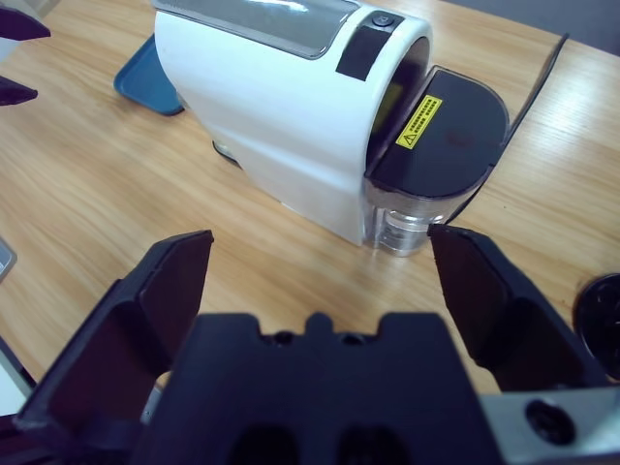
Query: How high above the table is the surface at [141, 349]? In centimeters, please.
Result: It's 27.3 cm up.
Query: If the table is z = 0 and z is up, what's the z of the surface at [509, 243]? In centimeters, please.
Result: Its height is 0.0 cm.
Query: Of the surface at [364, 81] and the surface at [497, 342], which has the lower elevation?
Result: The surface at [364, 81] is lower.
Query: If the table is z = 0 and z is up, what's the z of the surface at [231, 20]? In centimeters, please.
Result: It's 22.1 cm up.
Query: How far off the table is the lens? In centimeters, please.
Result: The camera is at 34.8 cm.
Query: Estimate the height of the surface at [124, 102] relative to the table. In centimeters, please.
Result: It's 0.0 cm up.
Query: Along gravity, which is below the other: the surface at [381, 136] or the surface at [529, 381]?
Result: The surface at [381, 136] is lower.
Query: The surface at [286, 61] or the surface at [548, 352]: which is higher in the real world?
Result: It's the surface at [548, 352].
